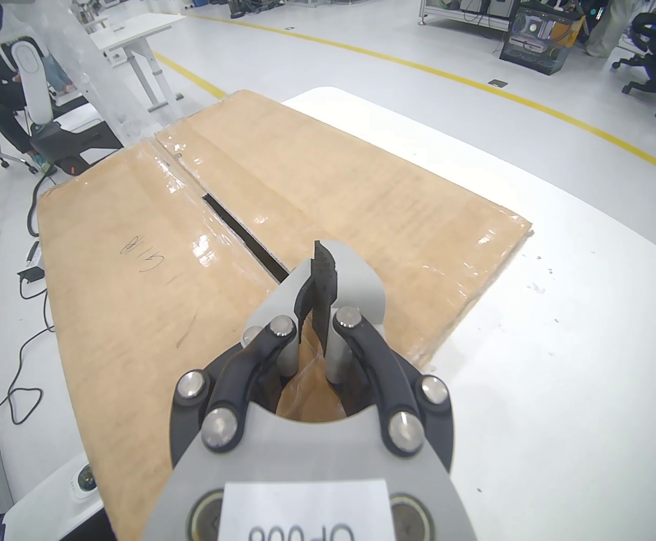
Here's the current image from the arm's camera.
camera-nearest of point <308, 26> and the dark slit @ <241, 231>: dark slit @ <241, 231>
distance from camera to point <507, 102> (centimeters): 152
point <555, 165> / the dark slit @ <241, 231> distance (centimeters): 172
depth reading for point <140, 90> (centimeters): 231
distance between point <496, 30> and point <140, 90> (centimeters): 366
